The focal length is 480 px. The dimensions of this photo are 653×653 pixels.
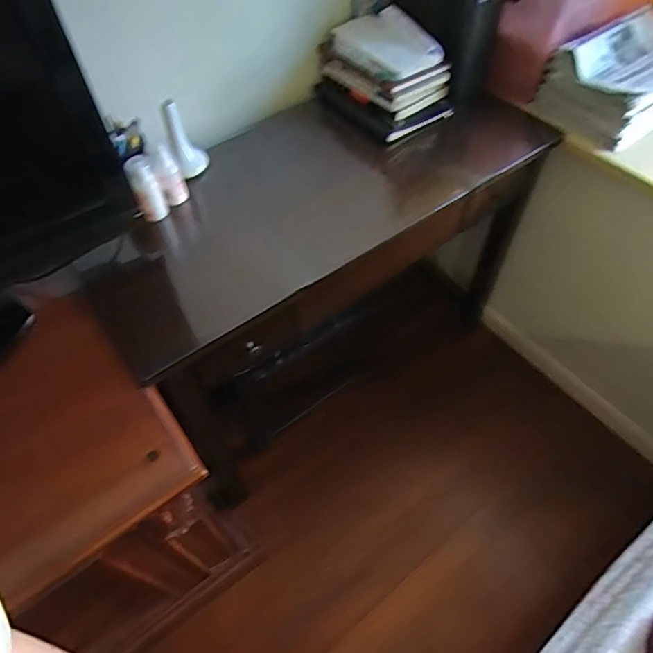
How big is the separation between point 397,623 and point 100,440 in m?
0.926

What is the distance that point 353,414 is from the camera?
146.4 centimetres

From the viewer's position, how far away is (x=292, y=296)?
2.645ft

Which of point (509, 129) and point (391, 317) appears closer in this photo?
point (509, 129)

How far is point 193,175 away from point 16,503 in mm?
672

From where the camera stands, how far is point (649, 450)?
4.735 feet

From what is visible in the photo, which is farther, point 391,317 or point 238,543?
point 391,317

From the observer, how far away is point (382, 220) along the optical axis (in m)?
1.417

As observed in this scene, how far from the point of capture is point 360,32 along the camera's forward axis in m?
1.125

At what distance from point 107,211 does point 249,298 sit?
1.599 ft

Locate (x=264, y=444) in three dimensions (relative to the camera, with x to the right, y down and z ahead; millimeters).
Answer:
(-180, 344, 1405)

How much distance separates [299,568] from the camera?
1.246 metres

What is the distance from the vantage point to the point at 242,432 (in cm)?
138.2

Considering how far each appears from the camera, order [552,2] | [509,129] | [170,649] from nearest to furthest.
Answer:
[552,2], [170,649], [509,129]

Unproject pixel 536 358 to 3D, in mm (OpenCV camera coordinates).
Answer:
(706, 109, 1627)

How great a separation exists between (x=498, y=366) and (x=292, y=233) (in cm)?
86.7

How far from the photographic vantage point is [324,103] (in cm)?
119.7

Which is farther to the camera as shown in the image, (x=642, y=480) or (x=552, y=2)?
(x=642, y=480)

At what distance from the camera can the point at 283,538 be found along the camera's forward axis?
127.8cm

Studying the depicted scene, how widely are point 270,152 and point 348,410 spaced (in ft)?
2.517

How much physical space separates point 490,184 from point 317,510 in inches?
36.54

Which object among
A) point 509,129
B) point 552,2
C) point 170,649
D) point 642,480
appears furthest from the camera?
point 642,480

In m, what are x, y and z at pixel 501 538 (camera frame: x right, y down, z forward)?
(0.474, 0.575, 1.308)
